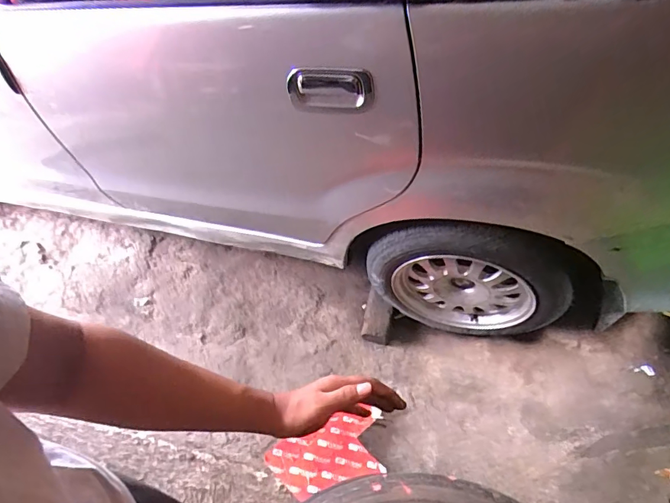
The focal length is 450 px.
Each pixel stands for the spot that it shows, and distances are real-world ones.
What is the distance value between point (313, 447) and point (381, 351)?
38.6 cm

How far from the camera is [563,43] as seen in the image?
2.375ft

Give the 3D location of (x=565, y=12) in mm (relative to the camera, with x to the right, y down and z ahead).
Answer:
(349, -362, 681)

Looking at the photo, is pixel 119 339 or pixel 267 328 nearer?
pixel 119 339

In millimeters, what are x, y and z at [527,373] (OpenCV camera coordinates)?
(609, 386, 1423)

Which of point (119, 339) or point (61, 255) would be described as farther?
point (61, 255)

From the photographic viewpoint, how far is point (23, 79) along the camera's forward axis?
1320 millimetres

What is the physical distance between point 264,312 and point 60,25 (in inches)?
40.69

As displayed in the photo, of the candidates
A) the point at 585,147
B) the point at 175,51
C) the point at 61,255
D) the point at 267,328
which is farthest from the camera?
the point at 61,255

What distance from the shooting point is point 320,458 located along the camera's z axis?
1.229 meters

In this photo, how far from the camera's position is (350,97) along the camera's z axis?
0.860 meters

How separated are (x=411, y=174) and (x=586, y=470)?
2.979 feet

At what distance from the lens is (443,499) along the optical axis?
0.602m

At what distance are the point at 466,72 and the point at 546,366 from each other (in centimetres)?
101.2

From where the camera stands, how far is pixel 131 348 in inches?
16.45

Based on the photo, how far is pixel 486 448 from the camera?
4.217 feet

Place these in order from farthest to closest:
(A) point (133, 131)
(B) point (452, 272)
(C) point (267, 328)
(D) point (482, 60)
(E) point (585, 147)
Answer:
(C) point (267, 328)
(A) point (133, 131)
(B) point (452, 272)
(E) point (585, 147)
(D) point (482, 60)

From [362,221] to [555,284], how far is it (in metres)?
0.520

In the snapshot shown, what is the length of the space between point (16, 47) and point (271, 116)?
2.463 feet

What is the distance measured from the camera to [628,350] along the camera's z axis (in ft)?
4.599

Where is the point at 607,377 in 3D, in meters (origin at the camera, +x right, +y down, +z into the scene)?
(0.823, 0.382, 1.359)

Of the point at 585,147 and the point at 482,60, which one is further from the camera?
the point at 585,147

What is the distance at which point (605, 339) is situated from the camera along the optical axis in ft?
4.665
